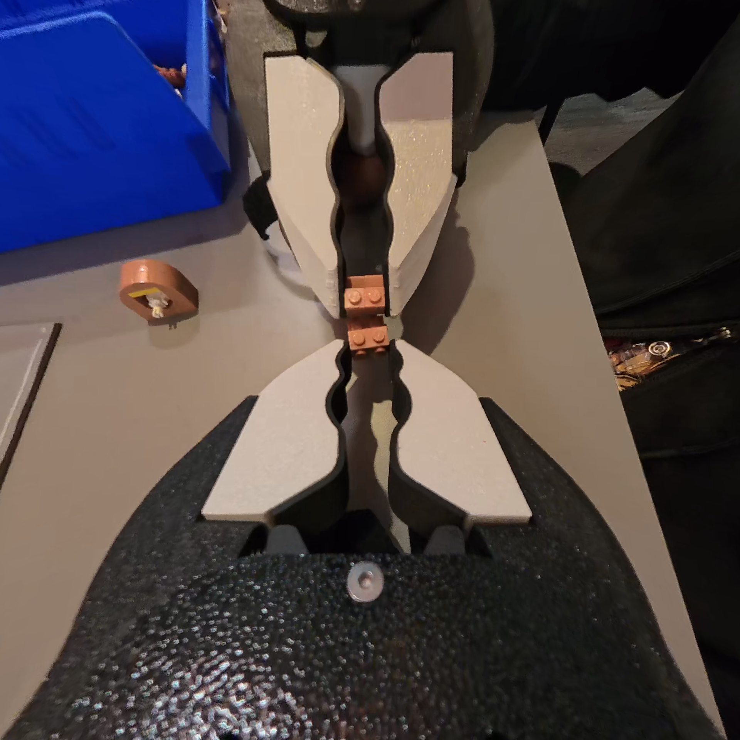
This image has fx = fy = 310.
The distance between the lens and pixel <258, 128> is 11.3 centimetres.
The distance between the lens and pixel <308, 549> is 14.1 centimetres.
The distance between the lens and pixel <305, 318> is 18.8 centimetres.
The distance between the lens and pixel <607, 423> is 15.2 centimetres.
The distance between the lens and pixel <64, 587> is 14.3 centimetres.
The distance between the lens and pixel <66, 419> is 17.4 centimetres.
